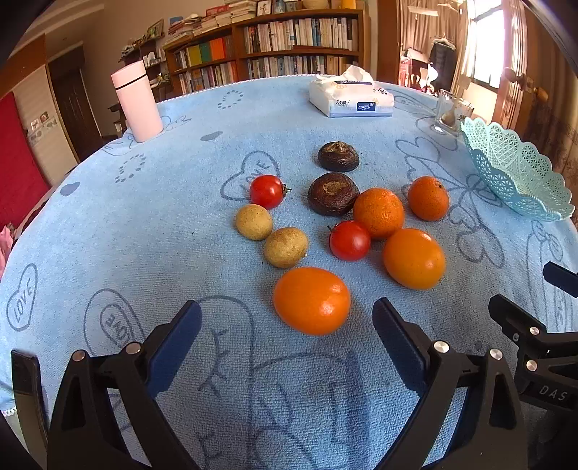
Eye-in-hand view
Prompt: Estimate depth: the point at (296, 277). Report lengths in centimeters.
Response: 11.3 cm.

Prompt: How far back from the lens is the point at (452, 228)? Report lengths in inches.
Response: 6.3 in.

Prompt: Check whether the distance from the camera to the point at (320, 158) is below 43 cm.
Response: Yes.

